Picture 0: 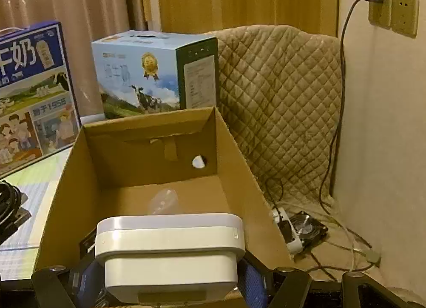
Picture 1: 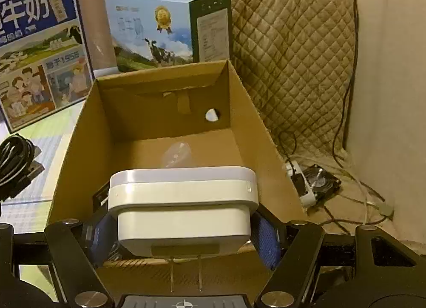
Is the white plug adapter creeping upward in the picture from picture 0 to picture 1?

yes

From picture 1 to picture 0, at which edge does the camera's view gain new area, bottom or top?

top

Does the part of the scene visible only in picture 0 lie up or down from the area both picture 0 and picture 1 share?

up

